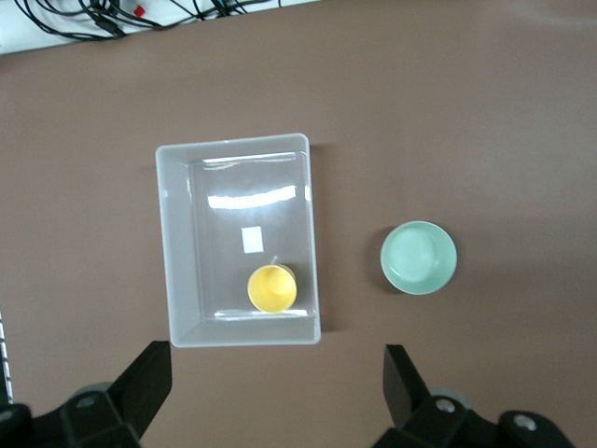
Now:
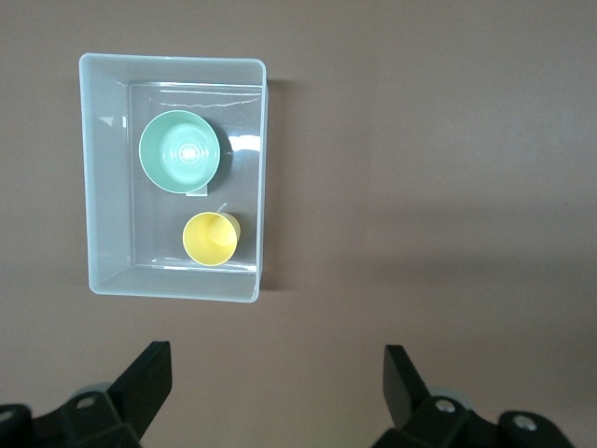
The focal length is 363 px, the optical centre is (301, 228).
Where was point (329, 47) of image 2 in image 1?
[357, 112]
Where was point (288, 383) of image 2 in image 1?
[354, 421]
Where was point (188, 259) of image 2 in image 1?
[253, 310]
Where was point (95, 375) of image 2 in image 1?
[174, 426]
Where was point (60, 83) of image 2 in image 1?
[135, 170]
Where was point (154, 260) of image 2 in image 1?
[222, 314]
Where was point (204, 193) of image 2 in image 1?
[261, 249]
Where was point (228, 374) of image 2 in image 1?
[295, 416]
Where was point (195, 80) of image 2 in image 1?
[246, 154]
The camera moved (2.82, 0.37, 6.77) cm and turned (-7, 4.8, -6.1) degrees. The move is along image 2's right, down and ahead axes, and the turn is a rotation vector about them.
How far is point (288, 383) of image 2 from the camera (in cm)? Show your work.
Match in image 1: (354, 421)
Lens distortion: small
Corrected for the turn = (354, 421) rotated by (7, -4.8, 6.1) degrees = (304, 369)
Disparity in x = 304 - 288 = 16 px
Pixels from centre = 304 - 301 = 3 px
Depth = (focal length * move right - pixels from centre * move ahead) / disparity = (363 * 2.82 - 3 * 6.77) / 16 = (1023.66 - 20.31) / 16 = 1003.35 / 16 = 62.7 cm
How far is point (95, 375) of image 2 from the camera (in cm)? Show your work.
Match in image 1: (174, 426)
Lens distortion: small
Corrected for the turn = (174, 426) rotated by (7, -4.8, 6.1) degrees = (129, 362)
Disparity in x = 129 - 95 = 34 px
Pixels from centre = 129 - 301 = -172 px
Depth = (focal length * move right - pixels from centre * move ahead) / disparity = (363 * 2.82 - (-172) * 6.77) / 34 = (1023.66 - (-1164.44)) / 34 = 2188.1 / 34 = 64.4 cm
